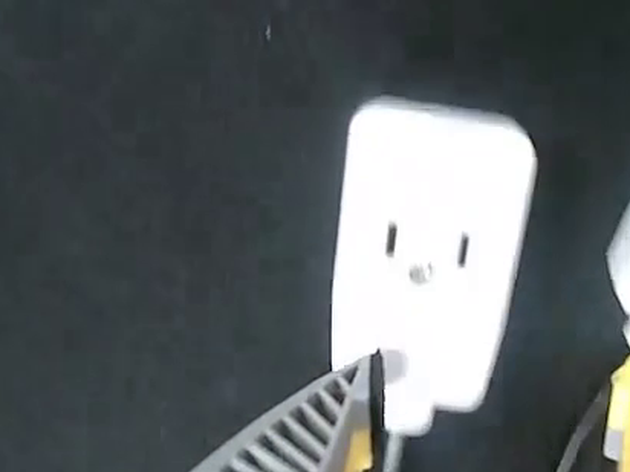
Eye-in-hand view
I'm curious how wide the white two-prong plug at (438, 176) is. 3 cm.
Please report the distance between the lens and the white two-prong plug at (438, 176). 12 cm.
